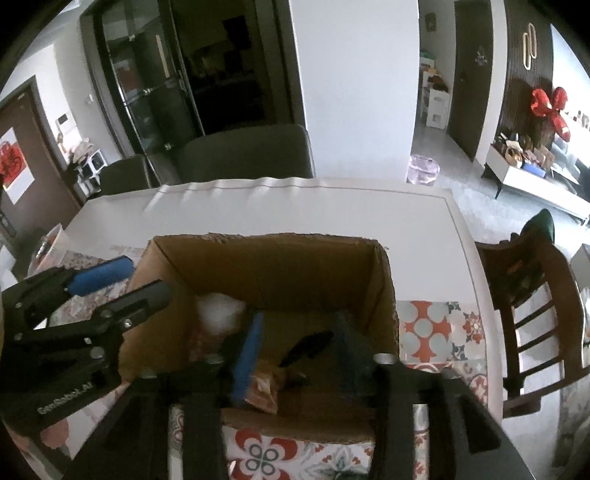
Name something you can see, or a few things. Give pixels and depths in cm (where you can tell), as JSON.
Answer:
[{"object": "wooden chair", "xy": [531, 307]}, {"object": "small cup", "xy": [50, 247]}, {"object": "orange-brown packet", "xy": [266, 388], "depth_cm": 20.5}, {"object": "white cloth", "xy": [295, 207], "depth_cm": 44.8}, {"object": "white wrapper", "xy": [221, 310], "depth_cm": 28.2}, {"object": "black cracker packet", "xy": [306, 347], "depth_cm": 25.0}]

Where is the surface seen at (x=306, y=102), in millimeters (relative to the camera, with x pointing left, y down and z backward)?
(-39, -776, -982)

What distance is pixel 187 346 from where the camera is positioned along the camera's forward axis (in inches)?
10.27

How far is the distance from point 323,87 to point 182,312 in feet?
3.730

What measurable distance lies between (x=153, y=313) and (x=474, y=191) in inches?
88.84

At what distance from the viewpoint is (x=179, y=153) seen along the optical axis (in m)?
1.463

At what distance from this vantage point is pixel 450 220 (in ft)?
1.238

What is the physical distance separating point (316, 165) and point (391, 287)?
1.260 metres

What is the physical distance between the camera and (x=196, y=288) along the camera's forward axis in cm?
27.7

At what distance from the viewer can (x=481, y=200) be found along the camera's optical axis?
1454 millimetres

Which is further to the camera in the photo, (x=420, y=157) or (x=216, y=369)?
(x=420, y=157)

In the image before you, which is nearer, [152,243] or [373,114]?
[152,243]

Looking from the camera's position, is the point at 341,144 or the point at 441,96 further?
the point at 441,96

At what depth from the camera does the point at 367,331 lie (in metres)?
0.213

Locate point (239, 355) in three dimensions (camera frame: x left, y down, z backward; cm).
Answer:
(2.1, 3.7, -7.5)

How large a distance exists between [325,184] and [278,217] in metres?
0.140

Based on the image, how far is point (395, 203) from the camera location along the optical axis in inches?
16.63

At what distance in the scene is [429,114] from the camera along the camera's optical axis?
233.9 cm
